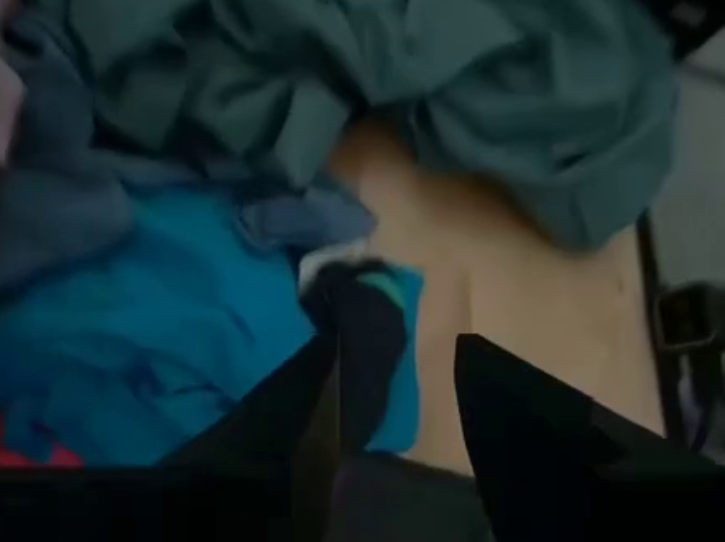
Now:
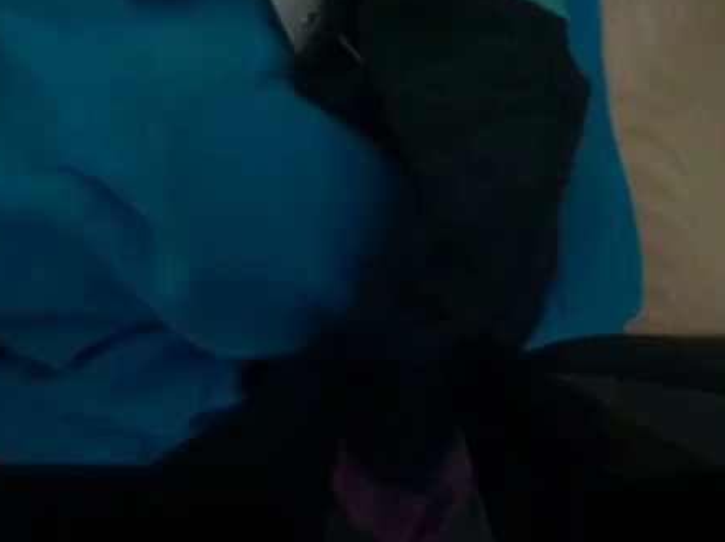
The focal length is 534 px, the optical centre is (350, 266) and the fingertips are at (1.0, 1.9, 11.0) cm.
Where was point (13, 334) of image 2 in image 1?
[162, 369]
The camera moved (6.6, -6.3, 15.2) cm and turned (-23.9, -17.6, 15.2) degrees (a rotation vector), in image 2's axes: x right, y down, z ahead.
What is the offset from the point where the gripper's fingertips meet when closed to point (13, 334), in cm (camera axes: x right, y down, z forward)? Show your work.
Match in image 1: (162, 369)
Lens distortion: small
With the camera's turn undone = (162, 369) rotated by (23.9, 17.6, -15.2) degrees = (336, 166)
Parallax in x = 336 - 13 = 323 px
Pixels from centre = 336 - 350 = -14 px
Depth = (focal length · move right - pixels from centre · move ahead) / parallax = (534 · 6.6 - (-14) · 15.2) / 323 = (3524.4 - (-212.8)) / 323 = 3737.2 / 323 = 11.6 cm
Right of the camera = (x - centre x) · depth / focal length = (13 - 350) · 11.6 / 534 = -7.3 cm
Down from the camera = (y - centre y) · depth / focal length = (334 - 266) · 11.6 / 534 = 1.5 cm
From the fingertips = (right, down, depth) - fingertips = (-7.3, 1.5, 11.6) - (1.0, 1.9, 11.0) = (-8.3, -0.4, 0.6) cm
Between the fingers? no
